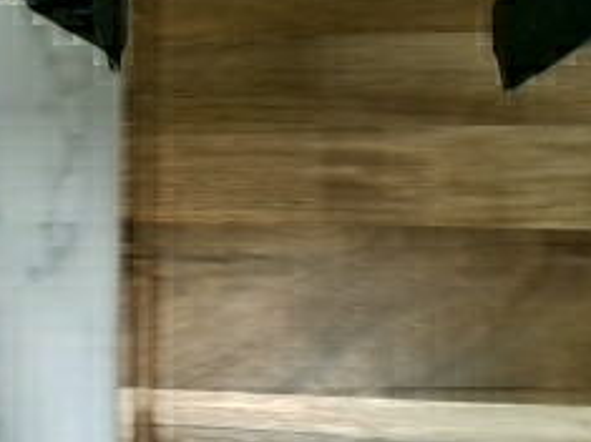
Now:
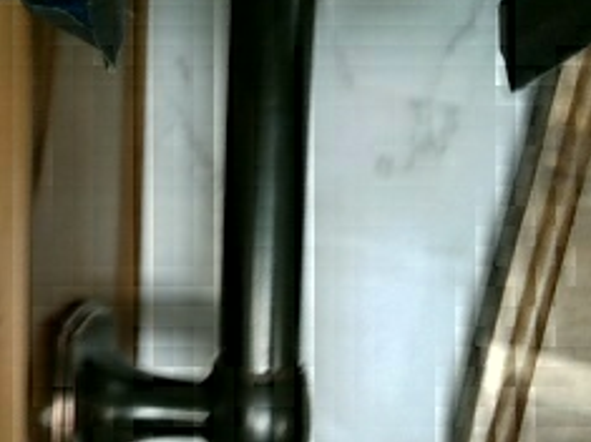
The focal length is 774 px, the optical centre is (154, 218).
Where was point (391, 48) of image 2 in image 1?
[21, 192]
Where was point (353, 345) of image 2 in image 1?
[36, 416]
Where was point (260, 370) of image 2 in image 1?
out of view
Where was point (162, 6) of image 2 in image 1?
out of view
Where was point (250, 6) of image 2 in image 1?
out of view
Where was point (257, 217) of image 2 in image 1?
out of view
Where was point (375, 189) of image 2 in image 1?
[30, 294]
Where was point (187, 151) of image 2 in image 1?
out of view
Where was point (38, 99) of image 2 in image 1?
out of view
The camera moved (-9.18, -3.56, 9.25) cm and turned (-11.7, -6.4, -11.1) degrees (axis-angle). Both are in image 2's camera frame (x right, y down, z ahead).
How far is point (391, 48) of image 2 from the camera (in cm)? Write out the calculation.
In image 1: (21, 192)
Lens distortion: small
Without the rotation = (21, 192) rotated by (11.7, 6.4, 11.1) degrees = (129, 15)
Disparity in x = 129 - 391 = -262 px
Pixels from centre = 129 - 154 = -25 px
Depth = (focal length * move right - pixels from centre * move ahead) / disparity = (774 * (-9.18) - (-25) * 9.25) / (-262) = (-7105.32 - (-231.25)) / (-262) = -6874.07 / (-262) = 26.2 cm
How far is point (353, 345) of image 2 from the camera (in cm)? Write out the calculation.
In image 1: (36, 416)
Lens distortion: small
Without the rotation = (36, 416) rotated by (11.7, 6.4, 11.1) degrees = (106, 236)
Disparity in x = 106 - 353 = -247 px
Pixels from centre = 106 - 154 = -48 px
Depth = (focal length * move right - pixels from centre * move ahead) / disparity = (774 * (-9.18) - (-48) * 9.25) / (-247) = (-7105.32 - (-444)) / (-247) = -6661.32 / (-247) = 27.0 cm
